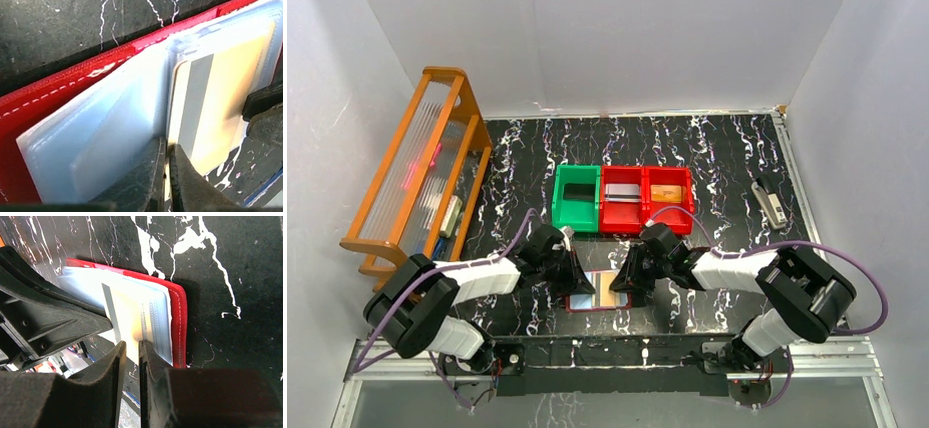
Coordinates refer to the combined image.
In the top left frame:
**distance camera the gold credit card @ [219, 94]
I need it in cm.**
Somewhere near 15.0 cm.

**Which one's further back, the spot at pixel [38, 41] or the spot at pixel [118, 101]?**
That's the spot at pixel [118, 101].

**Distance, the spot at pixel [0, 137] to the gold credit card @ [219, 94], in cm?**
They're about 9.6 cm apart.

